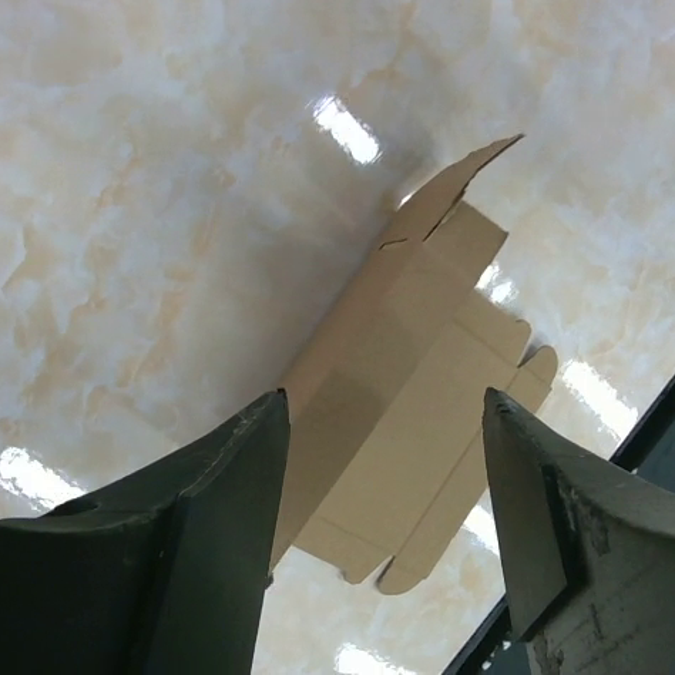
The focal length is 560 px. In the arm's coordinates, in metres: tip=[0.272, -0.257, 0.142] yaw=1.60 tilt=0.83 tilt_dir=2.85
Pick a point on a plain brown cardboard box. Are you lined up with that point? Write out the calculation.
Plain brown cardboard box: pixel (416, 479)
Spot straight below the gripper: (347, 380)
Gap right in the image ≈ 0.061 m
Gap up in the image ≈ -0.074 m
Image right, in the arm's axes = (cos(yaw), sin(yaw)) = (cos(1.60), sin(1.60)) = (-0.029, 1.000)
Image up, in the arm's axes = (-sin(yaw), cos(yaw)) = (-1.000, -0.029)
Move = gap right × image right + gap up × image up = 0.061 × (-0.029, 1.000) + (-0.074) × (-1.000, -0.029) = (0.072, 0.063) m
Target = tip + move = (0.272, -0.257) + (0.072, 0.063) = (0.344, -0.194) m
Distance to move = √(0.072² + 0.063²) = 0.096 m
Lined up (within 0.02 m)? 0.096 ≥ 0.02, so no
